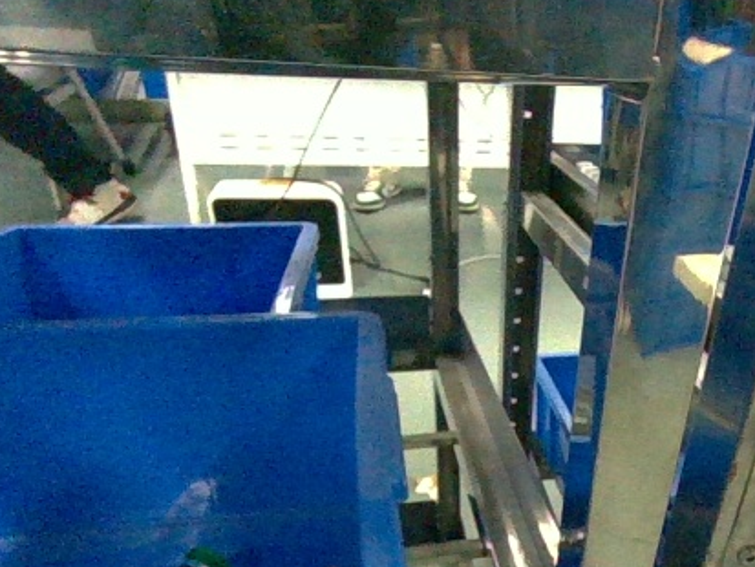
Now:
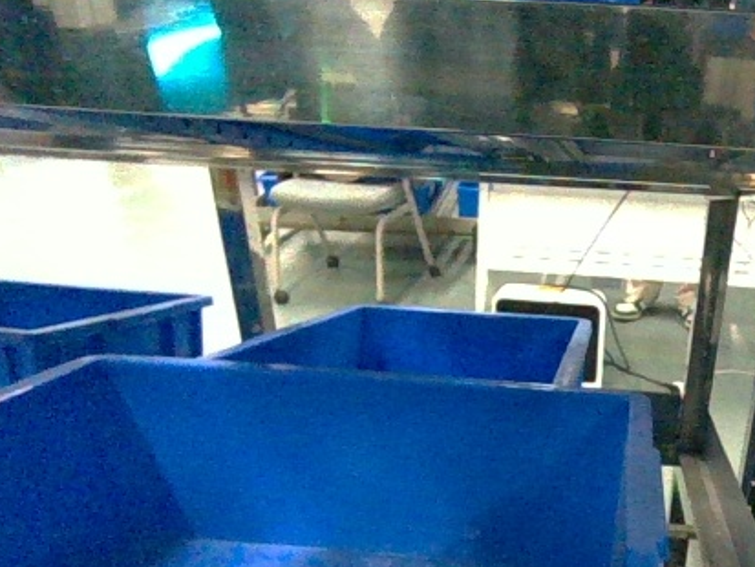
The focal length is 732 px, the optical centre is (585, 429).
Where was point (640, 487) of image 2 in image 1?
[373, 422]
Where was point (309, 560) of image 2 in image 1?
[4, 555]
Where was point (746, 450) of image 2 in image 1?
[503, 344]
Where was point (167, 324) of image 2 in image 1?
out of view
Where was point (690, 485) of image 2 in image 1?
[448, 389]
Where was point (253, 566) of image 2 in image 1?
out of view
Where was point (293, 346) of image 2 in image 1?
out of view
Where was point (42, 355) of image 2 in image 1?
out of view
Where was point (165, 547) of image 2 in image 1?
out of view
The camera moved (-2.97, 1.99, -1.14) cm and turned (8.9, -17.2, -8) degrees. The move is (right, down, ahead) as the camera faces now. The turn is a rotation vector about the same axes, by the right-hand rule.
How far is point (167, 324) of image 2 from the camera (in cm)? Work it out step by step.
Same point in image 1: out of view, so can't triangulate
Depth: about 103.1 cm
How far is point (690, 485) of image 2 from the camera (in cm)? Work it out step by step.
Same point in image 1: (448, 389)
Lens distortion: small
Without the rotation = (448, 389) rotated by (-8.9, 17.2, 8) degrees = (668, 500)
Shift in x = 668 - 690 = -22 px
Pixels from centre = 668 - 585 = 83 px
Depth = (focal length * move right - pixels from centre * move ahead) / shift = (732 * (-2.97) - 83 * (-1.14)) / (-22) = (-2174.04 - (-94.62)) / (-22) = -2079.42 / (-22) = 94.5 cm
